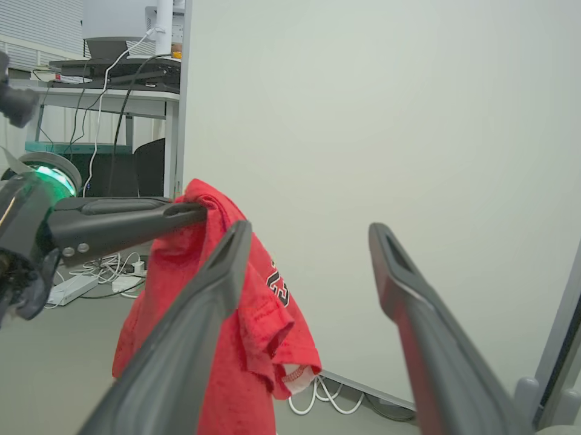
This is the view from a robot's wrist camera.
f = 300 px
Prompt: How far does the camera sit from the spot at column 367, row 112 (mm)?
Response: 637 millimeters

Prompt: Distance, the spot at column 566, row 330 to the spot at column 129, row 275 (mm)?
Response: 1484 millimeters

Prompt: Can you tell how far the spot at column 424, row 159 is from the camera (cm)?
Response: 60.1 centimeters

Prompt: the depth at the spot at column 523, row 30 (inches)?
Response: 19.2 inches

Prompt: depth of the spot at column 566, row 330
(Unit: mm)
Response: 537 millimeters

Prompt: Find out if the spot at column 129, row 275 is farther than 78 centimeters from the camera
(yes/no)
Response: Yes

